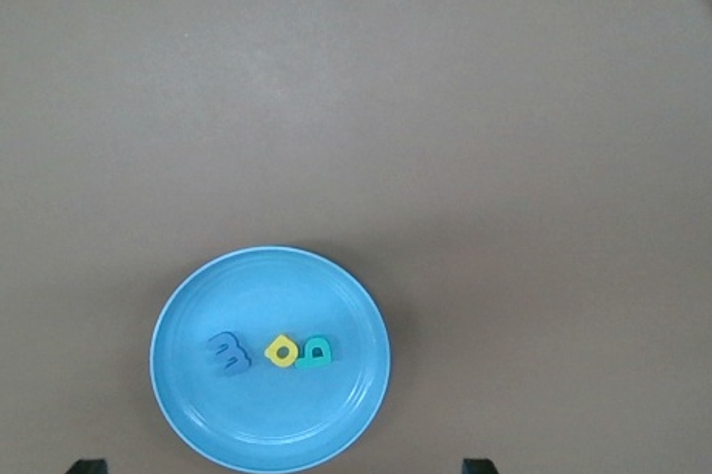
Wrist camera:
Before I pick it up, is the blue plate wider than 40 cm?
(A) No
(B) Yes
-> A
Distance of the blue plate from the lens?
(A) 35.8 cm
(B) 24.7 cm
(C) 52.0 cm
-> C
